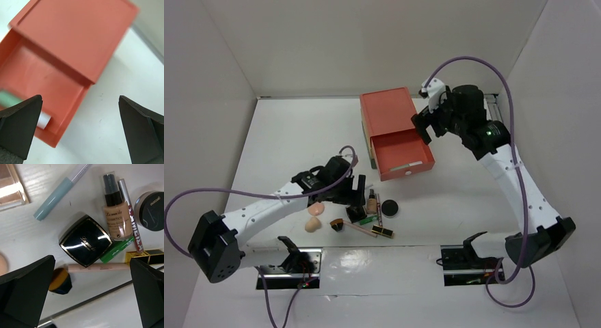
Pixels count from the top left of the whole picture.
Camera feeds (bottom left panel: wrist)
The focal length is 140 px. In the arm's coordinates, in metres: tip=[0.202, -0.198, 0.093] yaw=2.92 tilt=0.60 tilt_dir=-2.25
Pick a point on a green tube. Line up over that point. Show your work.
Green tube: at (117, 252)
Going straight down, the gripper lands at: (80, 240)
Error right in the picture ≈ 0.060 m
Error up in the picture ≈ -0.027 m
Picture right, in the arm's axes = (cos(yaw), sin(yaw)) = (cos(2.92), sin(2.92)) = (-0.976, 0.220)
Picture up, in the arm's axes = (-sin(yaw), cos(yaw)) = (-0.220, -0.976)
Move = error right × picture right + error up × picture up = 0.060 × (-0.976, 0.220) + (-0.027) × (-0.220, -0.976) = (-0.053, 0.040) m
Target = tip + move = (0.202, -0.198) + (-0.053, 0.040) = (0.149, -0.158) m
Distance to move = √((-0.053)² + 0.040²) = 0.066 m
Lined up to begin with (within 0.02 m)? 0.066 ≥ 0.02, so no
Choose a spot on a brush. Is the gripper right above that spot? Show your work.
Brush: at (59, 280)
Going straight down, the gripper lands at: (80, 240)
Error right in the picture ≈ -0.036 m
Error up in the picture ≈ -0.063 m
Picture right, in the arm's axes = (cos(yaw), sin(yaw)) = (cos(2.92), sin(2.92)) = (-0.976, 0.220)
Picture up, in the arm's axes = (-sin(yaw), cos(yaw)) = (-0.220, -0.976)
Move = error right × picture right + error up × picture up = -0.036 × (-0.976, 0.220) + (-0.063) × (-0.220, -0.976) = (0.049, 0.054) m
Target = tip + move = (0.202, -0.198) + (0.049, 0.054) = (0.251, -0.144) m
Distance to move = √(0.049² + 0.054²) = 0.073 m
Lined up (within 0.02 m)? 0.073 ≥ 0.02, so no
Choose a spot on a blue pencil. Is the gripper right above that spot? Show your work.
Blue pencil: at (65, 186)
Going straight down, the gripper lands at: (80, 240)
Error right in the picture ≈ -0.017 m
Error up in the picture ≈ 0.074 m
Picture right, in the arm's axes = (cos(yaw), sin(yaw)) = (cos(2.92), sin(2.92)) = (-0.976, 0.220)
Picture up, in the arm's axes = (-sin(yaw), cos(yaw)) = (-0.220, -0.976)
Move = error right × picture right + error up × picture up = -0.017 × (-0.976, 0.220) + 0.074 × (-0.220, -0.976) = (0.000, -0.076) m
Target = tip + move = (0.202, -0.198) + (0.000, -0.076) = (0.202, -0.274) m
Distance to move = √(0.000² + (-0.076)²) = 0.076 m
Lined up (within 0.02 m)? 0.076 ≥ 0.02, so no
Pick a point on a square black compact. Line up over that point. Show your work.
Square black compact: at (85, 240)
Going straight down, the gripper lands at: (80, 240)
Error right in the picture ≈ 0.007 m
Error up in the picture ≈ -0.001 m
Picture right, in the arm's axes = (cos(yaw), sin(yaw)) = (cos(2.92), sin(2.92)) = (-0.976, 0.220)
Picture up, in the arm's axes = (-sin(yaw), cos(yaw)) = (-0.220, -0.976)
Move = error right × picture right + error up × picture up = 0.007 × (-0.976, 0.220) + (-0.001) × (-0.220, -0.976) = (-0.007, 0.003) m
Target = tip + move = (0.202, -0.198) + (-0.007, 0.003) = (0.195, -0.195) m
Distance to move = √((-0.007)² + 0.003²) = 0.008 m
Lined up to begin with (within 0.02 m)? 0.008 < 0.02, so yes
